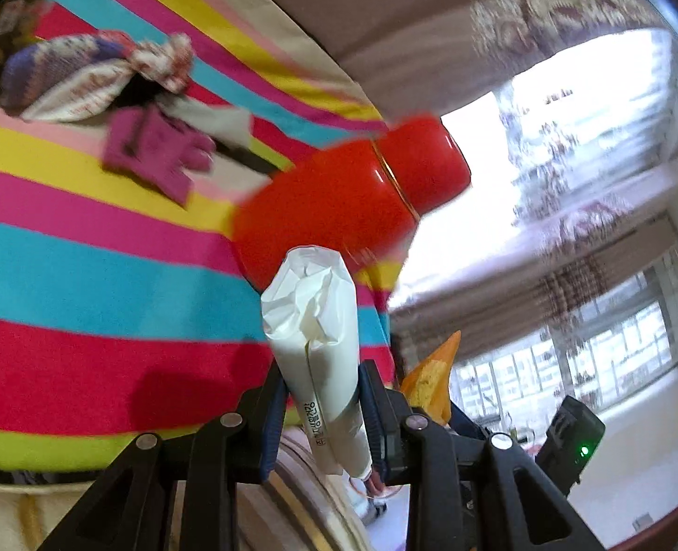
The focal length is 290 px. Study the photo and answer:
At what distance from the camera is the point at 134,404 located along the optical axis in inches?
5.52

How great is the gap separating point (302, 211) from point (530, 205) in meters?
1.235

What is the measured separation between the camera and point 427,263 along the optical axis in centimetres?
133.3

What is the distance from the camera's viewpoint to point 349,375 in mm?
102

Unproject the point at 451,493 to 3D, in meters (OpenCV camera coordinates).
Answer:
(0.027, 0.049, 0.049)

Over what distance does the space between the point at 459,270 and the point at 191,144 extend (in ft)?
3.805

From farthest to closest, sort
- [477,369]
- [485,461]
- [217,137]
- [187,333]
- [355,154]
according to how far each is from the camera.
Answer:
[477,369] → [217,137] → [355,154] → [187,333] → [485,461]

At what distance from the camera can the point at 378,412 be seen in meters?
0.085

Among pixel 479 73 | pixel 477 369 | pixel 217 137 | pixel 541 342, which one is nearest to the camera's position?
pixel 217 137

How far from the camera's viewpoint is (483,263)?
1.128 meters

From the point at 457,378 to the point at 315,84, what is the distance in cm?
195.2

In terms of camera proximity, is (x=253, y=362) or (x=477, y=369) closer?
(x=253, y=362)

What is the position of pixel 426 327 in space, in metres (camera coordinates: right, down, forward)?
(0.570, 0.334, 1.809)

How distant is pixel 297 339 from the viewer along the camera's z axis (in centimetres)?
9.1

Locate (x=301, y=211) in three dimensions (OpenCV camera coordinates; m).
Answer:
(-0.030, -0.053, 0.233)

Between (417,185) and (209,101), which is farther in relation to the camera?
(209,101)

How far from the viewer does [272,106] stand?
0.470 m

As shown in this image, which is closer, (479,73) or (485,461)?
(485,461)

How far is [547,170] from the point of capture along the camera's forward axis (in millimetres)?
897

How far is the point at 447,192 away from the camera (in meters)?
0.225

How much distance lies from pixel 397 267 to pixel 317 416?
41.3cm

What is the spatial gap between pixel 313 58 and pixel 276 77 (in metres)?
0.083

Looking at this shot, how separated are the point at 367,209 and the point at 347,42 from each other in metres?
0.480
